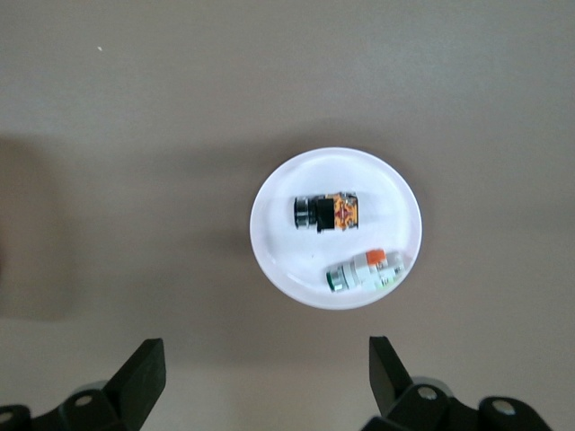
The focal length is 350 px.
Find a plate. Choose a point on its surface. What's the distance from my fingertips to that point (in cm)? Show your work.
Where the fingertips would meet: at (266, 343), depth ≈ 16.4 cm
Plate: at (294, 256), depth ≈ 41.1 cm
Ahead = object depth - fingertip depth = 41.1 - 16.4 = 24.7 cm
Right of the fingertips ≈ 1.6 cm
Down from the fingertips ≈ -1.3 cm
Total distance = sqrt(ahead^2 + right^2 + down^2) = sqrt(24.7^2 + 1.6^2 + (-1.3)^2) = 24.8 cm
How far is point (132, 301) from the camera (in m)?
0.463
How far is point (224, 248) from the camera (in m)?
0.424
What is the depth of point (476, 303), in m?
0.402
